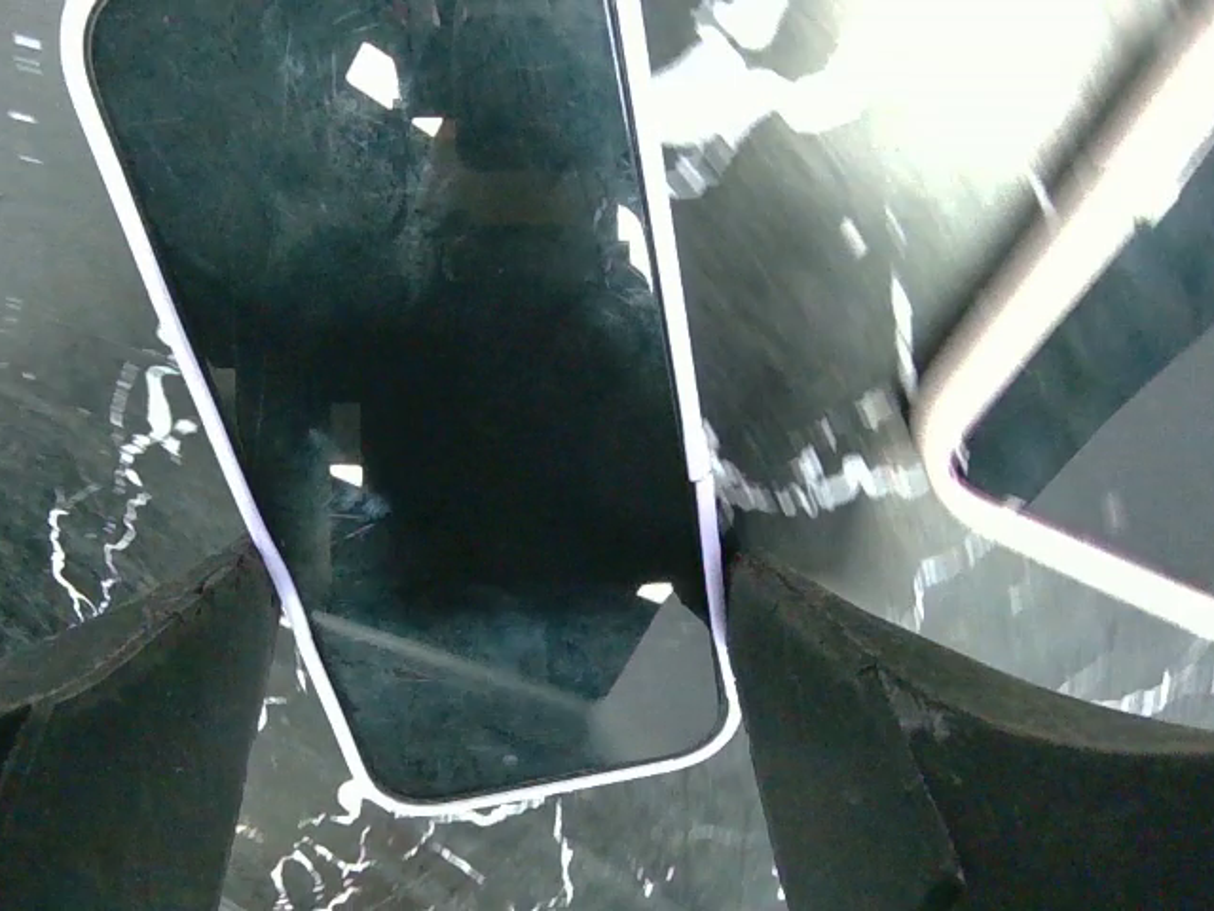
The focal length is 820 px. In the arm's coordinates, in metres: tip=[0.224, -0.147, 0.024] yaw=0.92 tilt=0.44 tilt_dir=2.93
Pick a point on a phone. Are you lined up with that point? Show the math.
Phone: at (380, 162)
Spot straight below the gripper: (501, 561)
Error right in the image ≈ -0.015 m
Error up in the image ≈ 0.069 m
Image right, in the arm's axes = (cos(yaw), sin(yaw)) = (cos(0.92), sin(0.92)) = (0.606, 0.796)
Image up, in the arm's axes = (-sin(yaw), cos(yaw)) = (-0.796, 0.606)
Move = error right × image right + error up × image up = -0.015 × (0.606, 0.796) + 0.069 × (-0.796, 0.606) = (-0.064, 0.030) m
New position = tip + move = (0.224, -0.147) + (-0.064, 0.030) = (0.160, -0.117) m
Length of the move = √((-0.064)² + 0.030²) = 0.071 m
Lined up (within 0.02 m)? 0.071 ≥ 0.02, so no
